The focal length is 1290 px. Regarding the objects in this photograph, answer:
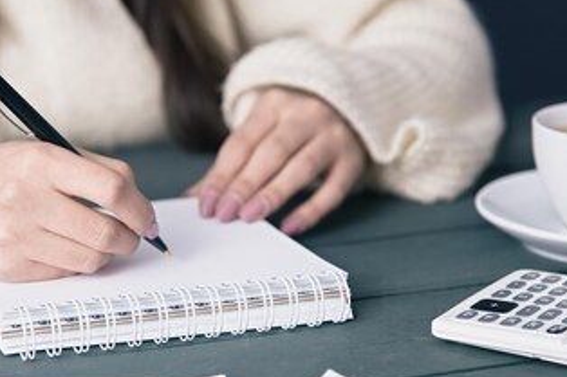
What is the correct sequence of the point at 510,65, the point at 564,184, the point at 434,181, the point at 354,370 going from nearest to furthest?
the point at 354,370 < the point at 564,184 < the point at 434,181 < the point at 510,65

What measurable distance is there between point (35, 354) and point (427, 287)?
0.31 m

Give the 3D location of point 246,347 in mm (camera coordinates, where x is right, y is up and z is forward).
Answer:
(-25, -107, 862)

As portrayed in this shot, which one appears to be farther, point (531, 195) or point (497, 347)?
point (531, 195)

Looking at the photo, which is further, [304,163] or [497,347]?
[304,163]

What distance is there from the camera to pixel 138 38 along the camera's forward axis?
1517 mm

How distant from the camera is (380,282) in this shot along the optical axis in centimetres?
100

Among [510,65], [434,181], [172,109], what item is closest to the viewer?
[434,181]

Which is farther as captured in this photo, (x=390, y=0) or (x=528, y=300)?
(x=390, y=0)

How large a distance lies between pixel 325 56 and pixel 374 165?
12 cm

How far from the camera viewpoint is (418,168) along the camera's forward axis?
123 centimetres

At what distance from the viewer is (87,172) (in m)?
0.92

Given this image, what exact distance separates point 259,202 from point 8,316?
32 centimetres

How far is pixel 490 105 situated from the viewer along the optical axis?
4.66ft

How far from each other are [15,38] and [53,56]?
0.16 ft

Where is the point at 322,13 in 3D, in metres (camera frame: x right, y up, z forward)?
(0.05, 0.21, 1.53)

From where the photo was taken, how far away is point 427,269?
1.03 m

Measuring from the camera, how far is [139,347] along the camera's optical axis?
2.83ft

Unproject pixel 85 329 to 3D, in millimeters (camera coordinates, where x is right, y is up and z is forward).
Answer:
(-132, -94, 850)

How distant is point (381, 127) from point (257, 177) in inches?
6.4

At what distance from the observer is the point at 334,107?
125 cm

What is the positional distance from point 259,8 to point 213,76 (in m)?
0.13

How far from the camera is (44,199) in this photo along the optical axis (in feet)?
3.08
